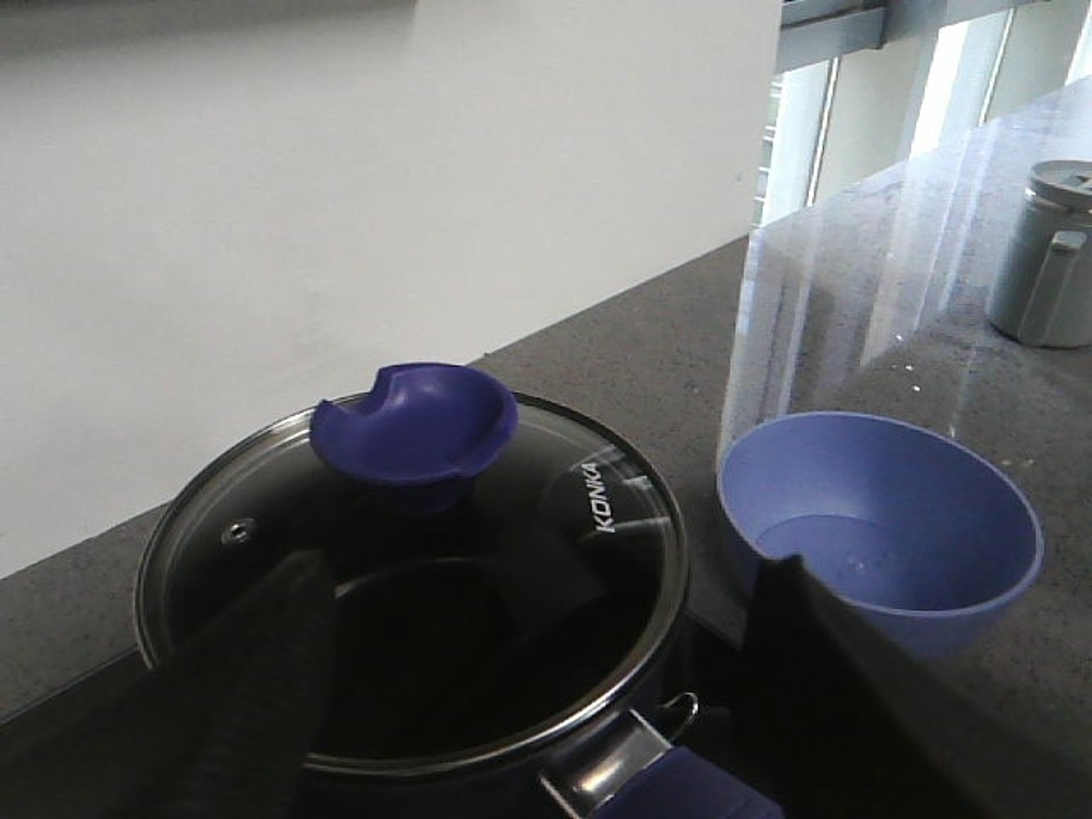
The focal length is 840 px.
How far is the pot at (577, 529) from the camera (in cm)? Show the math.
Actual size ≈ 15.4 cm
Opposite edges: (137, 607), (684, 597)
Apparent size = √((684 - 137)² + (607 - 597)²) = 547 px
Distance = focal length × actual size / apparent size = 840 × 15.4 / 547 = 23.6 cm
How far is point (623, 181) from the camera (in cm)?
67.7
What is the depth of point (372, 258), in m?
0.530
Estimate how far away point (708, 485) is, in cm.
51.2
